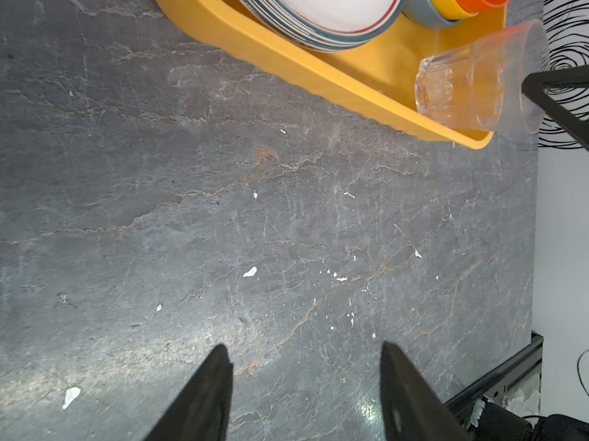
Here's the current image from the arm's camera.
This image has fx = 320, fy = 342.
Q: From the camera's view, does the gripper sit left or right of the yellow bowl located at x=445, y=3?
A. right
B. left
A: B
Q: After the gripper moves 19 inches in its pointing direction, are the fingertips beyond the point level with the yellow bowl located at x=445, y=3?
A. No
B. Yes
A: B
